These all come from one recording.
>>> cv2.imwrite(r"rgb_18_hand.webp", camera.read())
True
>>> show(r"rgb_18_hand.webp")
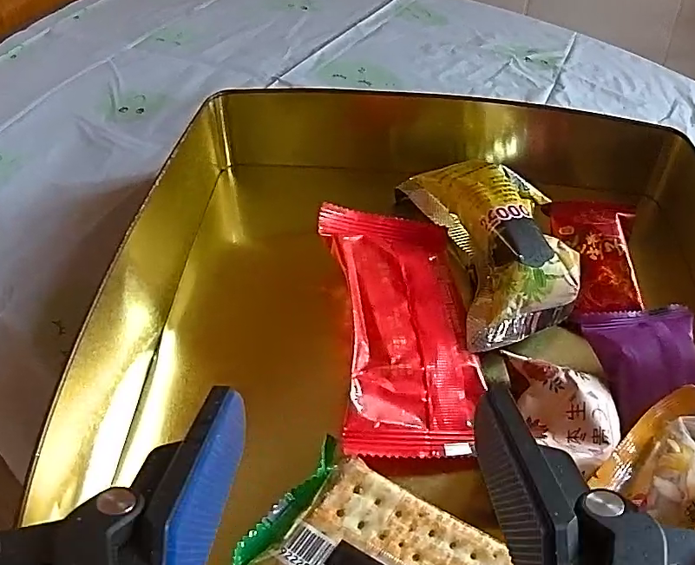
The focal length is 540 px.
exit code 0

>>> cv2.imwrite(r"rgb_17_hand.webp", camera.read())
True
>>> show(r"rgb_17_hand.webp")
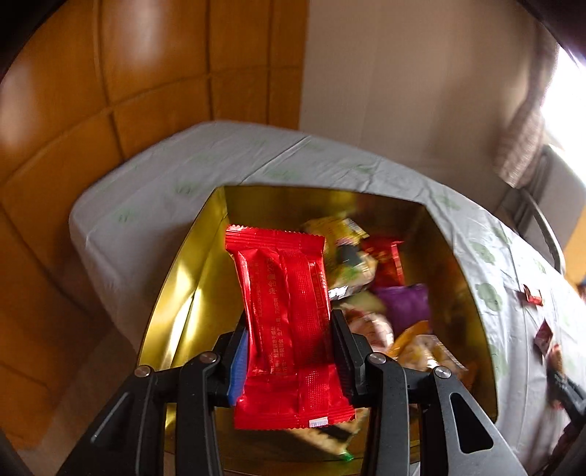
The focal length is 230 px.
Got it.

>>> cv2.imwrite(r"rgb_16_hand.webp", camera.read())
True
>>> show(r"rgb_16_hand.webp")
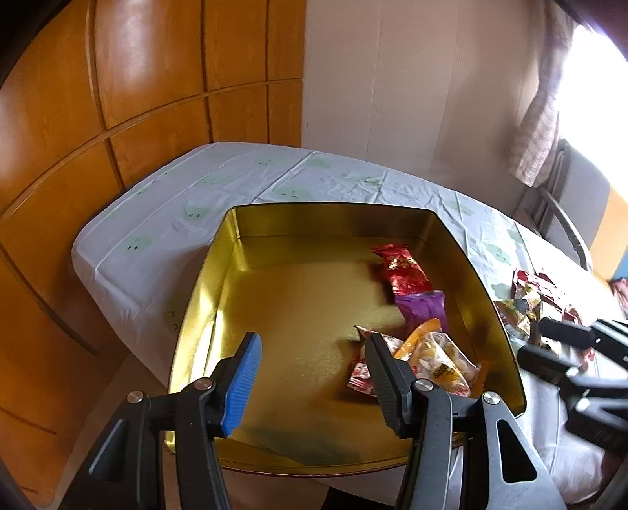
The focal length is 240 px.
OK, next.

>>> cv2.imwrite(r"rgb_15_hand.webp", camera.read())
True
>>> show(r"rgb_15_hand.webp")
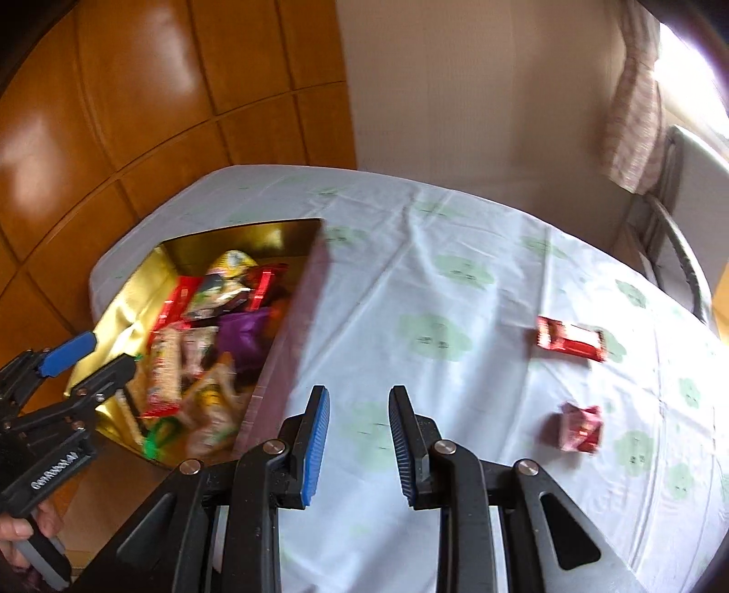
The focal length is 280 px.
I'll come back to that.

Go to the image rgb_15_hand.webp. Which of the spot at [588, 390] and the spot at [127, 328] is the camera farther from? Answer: the spot at [127, 328]
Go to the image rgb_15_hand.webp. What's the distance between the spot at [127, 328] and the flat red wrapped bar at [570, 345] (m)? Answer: around 0.516 m
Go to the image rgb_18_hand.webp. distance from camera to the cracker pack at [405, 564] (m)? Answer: around 0.145 m
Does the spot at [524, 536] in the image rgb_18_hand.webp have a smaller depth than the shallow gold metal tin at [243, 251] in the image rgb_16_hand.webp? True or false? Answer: true
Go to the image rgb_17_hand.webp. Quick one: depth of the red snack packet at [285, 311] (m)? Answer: around 0.109 m
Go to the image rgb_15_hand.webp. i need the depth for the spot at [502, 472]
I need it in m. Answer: around 0.067 m
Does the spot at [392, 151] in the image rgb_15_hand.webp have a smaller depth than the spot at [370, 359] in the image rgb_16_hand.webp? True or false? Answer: false
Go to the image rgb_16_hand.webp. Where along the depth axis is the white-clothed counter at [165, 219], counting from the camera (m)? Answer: around 0.359 m
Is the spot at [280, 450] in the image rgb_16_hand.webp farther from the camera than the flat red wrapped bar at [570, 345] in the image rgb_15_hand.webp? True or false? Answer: false
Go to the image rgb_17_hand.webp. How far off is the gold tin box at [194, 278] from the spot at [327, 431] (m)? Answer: around 0.184 m
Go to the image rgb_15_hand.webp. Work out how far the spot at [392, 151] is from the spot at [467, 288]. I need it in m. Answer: around 1.358 m
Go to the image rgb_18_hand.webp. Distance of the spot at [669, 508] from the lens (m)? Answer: around 0.142 m
